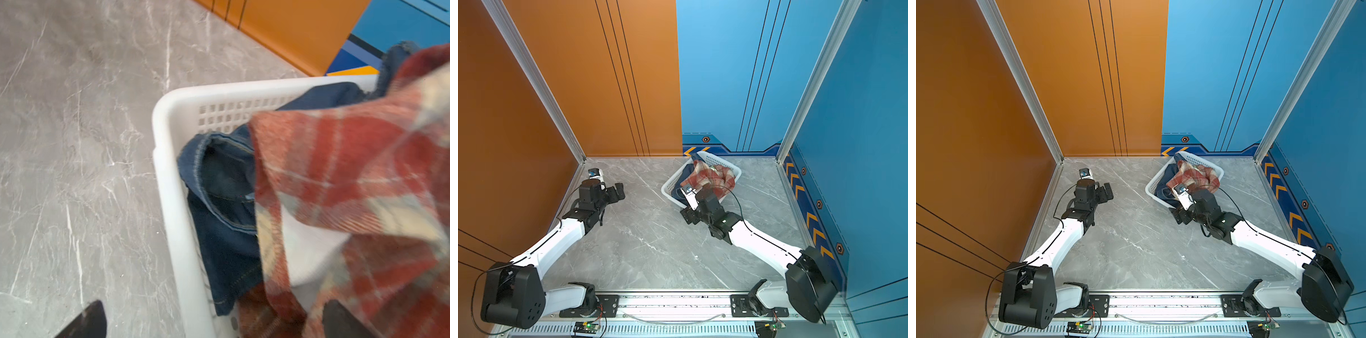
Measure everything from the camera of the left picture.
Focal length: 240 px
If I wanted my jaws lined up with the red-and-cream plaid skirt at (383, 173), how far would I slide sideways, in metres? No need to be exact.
Right 0.10 m

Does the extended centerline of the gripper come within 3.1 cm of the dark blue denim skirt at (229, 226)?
No

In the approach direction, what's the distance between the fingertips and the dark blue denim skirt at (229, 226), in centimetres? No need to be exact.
Around 10 cm

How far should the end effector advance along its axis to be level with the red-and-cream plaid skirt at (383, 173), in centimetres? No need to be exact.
Around 6 cm

